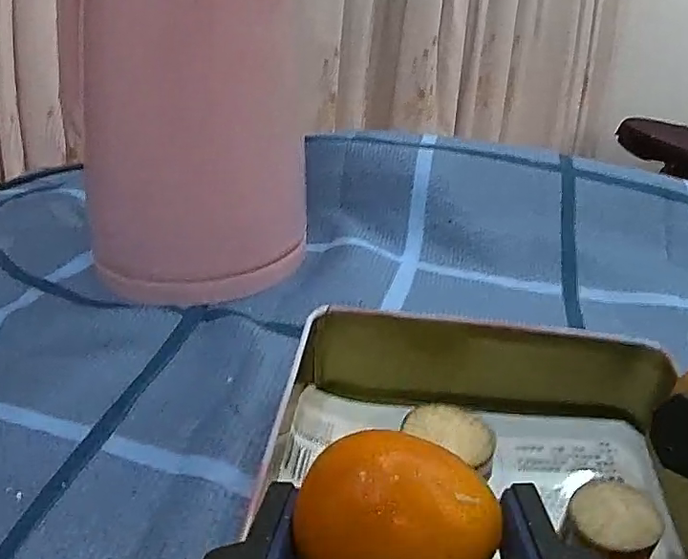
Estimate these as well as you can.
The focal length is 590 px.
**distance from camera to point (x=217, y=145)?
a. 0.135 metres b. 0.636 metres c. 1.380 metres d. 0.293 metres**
d. 0.293 metres

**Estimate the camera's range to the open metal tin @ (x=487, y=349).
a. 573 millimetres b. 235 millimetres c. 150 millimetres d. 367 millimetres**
b. 235 millimetres

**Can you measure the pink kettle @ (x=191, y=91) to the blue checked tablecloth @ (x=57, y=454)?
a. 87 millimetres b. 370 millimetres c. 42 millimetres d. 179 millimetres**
d. 179 millimetres

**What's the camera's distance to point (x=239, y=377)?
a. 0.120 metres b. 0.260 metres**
b. 0.260 metres

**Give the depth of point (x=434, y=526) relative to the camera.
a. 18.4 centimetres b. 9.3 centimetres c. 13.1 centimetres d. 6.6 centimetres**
b. 9.3 centimetres

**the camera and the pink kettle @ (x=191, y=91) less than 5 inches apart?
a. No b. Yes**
a. No

